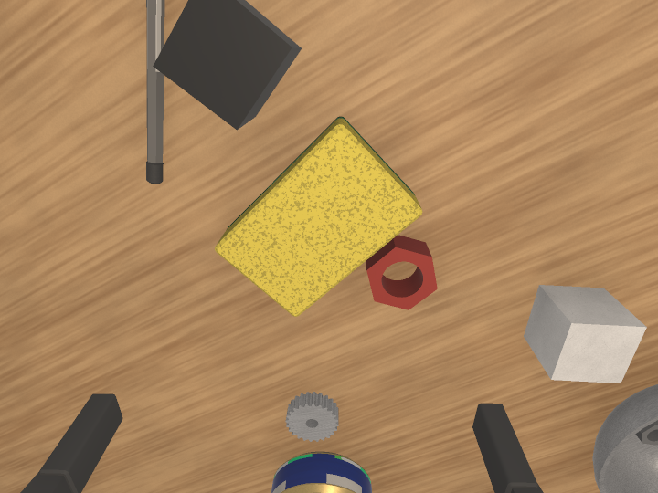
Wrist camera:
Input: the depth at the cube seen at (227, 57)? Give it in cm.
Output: About 17.1 centimetres.
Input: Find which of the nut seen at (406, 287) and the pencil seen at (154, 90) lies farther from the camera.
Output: The nut.
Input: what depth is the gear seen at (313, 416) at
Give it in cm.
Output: About 30.3 centimetres.
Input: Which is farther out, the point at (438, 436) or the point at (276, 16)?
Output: The point at (438, 436).
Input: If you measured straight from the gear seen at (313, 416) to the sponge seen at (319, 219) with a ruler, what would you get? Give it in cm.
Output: About 16.7 centimetres.
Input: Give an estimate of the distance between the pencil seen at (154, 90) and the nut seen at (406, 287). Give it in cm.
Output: About 18.1 centimetres.
